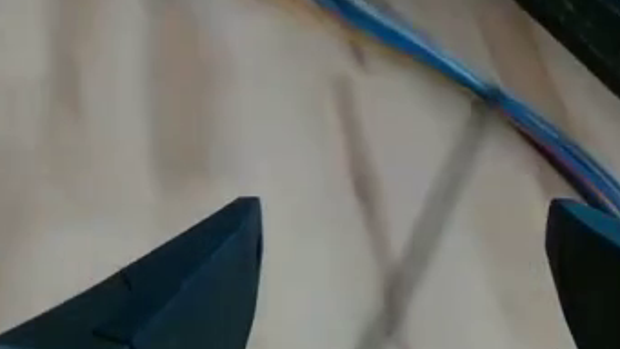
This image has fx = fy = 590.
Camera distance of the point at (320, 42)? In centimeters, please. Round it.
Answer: The depth is 30 cm.
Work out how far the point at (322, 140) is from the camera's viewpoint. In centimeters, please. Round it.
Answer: 28 cm or so.
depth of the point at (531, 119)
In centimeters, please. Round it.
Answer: The point at (531, 119) sits about 29 cm away.
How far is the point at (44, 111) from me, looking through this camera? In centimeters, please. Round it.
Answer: Maybe 28 cm.
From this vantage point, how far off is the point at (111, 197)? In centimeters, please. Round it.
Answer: I'd say 26 cm.
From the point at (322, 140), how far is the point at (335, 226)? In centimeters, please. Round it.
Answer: 4 cm or so.
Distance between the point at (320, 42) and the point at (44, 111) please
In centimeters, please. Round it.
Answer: approx 13 cm
